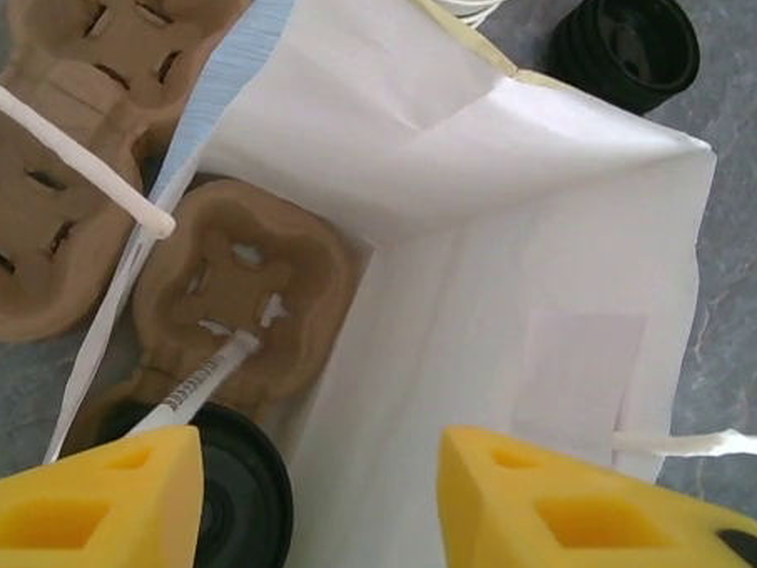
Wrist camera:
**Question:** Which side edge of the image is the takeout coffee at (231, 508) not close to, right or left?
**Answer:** right

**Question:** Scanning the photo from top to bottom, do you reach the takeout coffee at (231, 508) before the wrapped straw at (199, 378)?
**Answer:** no

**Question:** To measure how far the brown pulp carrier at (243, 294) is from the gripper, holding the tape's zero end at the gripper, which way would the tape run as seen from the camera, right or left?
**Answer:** left

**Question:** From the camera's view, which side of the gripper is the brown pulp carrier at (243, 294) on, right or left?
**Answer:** left

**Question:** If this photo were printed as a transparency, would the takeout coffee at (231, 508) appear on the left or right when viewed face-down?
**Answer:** right

